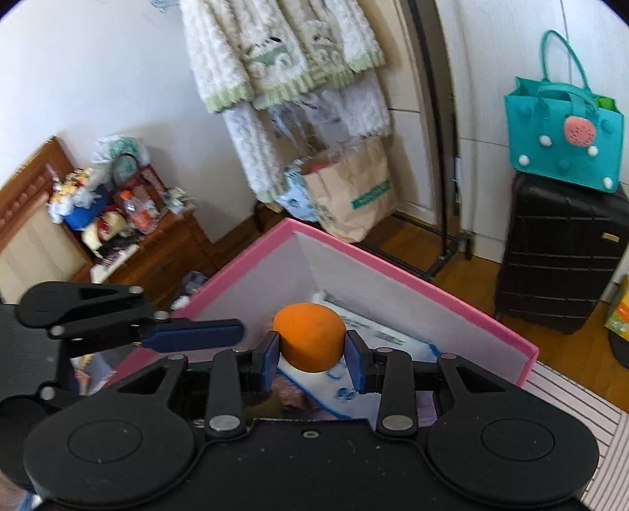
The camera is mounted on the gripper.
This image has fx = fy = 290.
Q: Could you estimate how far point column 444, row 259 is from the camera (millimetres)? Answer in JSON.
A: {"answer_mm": 902}
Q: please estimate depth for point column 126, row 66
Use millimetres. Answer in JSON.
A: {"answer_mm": 826}
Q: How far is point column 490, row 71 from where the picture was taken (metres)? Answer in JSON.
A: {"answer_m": 0.530}
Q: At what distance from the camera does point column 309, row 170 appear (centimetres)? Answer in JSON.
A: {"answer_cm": 108.7}
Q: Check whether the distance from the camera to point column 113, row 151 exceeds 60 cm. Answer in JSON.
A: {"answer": true}
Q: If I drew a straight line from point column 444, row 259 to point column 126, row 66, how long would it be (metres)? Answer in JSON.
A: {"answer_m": 1.485}
